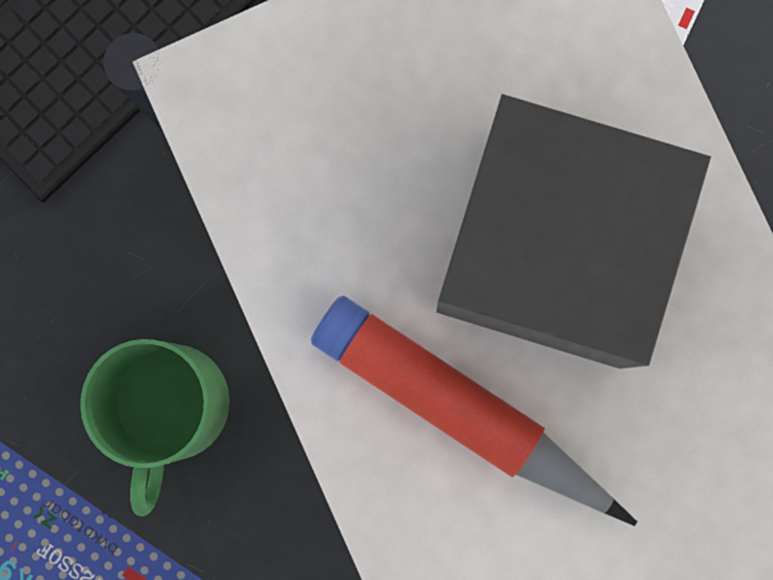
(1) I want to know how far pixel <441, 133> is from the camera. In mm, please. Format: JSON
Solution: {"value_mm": 443}
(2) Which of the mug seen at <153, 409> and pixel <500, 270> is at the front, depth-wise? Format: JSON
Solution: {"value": "pixel <500, 270>"}
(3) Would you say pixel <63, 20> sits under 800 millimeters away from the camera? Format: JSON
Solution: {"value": false}
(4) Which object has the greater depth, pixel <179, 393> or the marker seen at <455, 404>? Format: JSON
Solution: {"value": "pixel <179, 393>"}
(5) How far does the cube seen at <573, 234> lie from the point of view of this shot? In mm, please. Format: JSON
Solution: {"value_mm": 380}
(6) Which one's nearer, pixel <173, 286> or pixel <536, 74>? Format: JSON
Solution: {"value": "pixel <536, 74>"}
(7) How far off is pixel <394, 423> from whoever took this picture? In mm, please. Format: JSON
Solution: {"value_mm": 437}
